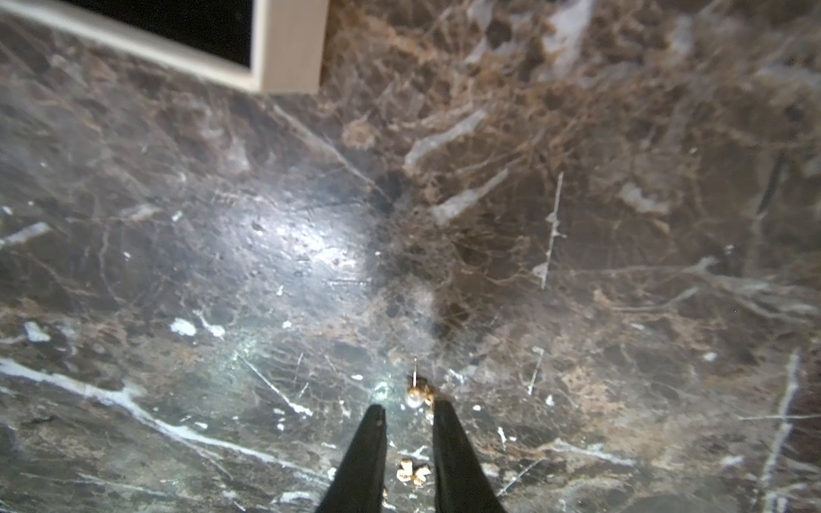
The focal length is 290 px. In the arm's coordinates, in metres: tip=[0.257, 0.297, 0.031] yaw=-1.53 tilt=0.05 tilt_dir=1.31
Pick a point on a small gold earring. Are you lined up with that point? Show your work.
Small gold earring: at (417, 393)
Going straight down, the gripper lands at: (413, 370)
Gap right in the image: about 0.002 m
Gap up in the image: about -0.012 m
Image right, in the arm's axes = (cos(yaw), sin(yaw)) = (cos(-1.53), sin(-1.53)) = (0.041, -0.999)
Image up, in the arm's axes = (-sin(yaw), cos(yaw)) = (0.999, 0.041)
Move = gap right * image right + gap up * image up = 0.002 * (0.041, -0.999) + (-0.012) * (0.999, 0.041) = (-0.012, -0.002) m
Target = tip + move = (0.257, 0.297) + (-0.012, -0.002) = (0.245, 0.295) m
Distance to move = sqrt((-0.012)^2 + (-0.002)^2) = 0.012 m
Lined up (within 0.02 m)? 0.012 < 0.02, so yes
